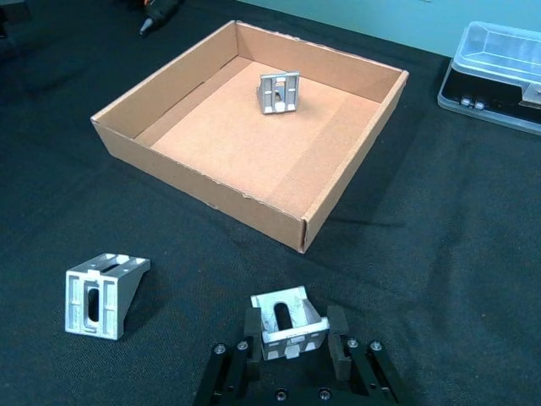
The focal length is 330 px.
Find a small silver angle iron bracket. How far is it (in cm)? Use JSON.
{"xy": [102, 285], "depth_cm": 19.5}
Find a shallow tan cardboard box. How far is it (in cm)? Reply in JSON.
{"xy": [190, 126], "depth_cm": 32.0}
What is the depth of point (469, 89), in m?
0.312
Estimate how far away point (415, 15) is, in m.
0.443
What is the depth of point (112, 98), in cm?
35.2
